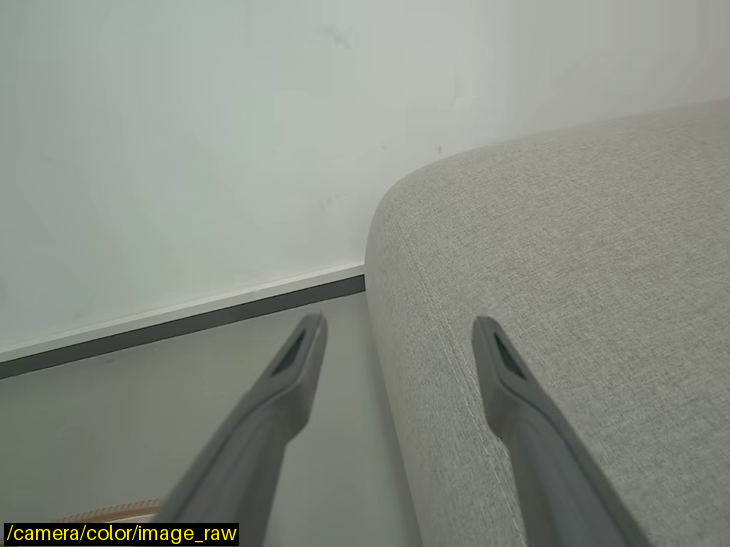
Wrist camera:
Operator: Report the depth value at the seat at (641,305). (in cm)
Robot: 17 centimeters.
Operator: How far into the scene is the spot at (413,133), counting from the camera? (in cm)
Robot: 59 centimeters.
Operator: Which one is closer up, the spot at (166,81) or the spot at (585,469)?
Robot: The spot at (585,469).
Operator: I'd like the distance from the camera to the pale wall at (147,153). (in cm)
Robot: 56 centimeters.
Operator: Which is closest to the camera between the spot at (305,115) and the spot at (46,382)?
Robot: The spot at (305,115).
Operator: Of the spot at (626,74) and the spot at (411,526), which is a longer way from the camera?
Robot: The spot at (626,74).
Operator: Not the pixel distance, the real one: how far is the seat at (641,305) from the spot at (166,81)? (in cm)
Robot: 58 centimeters.
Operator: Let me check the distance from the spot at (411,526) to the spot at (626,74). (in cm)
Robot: 73 centimeters.
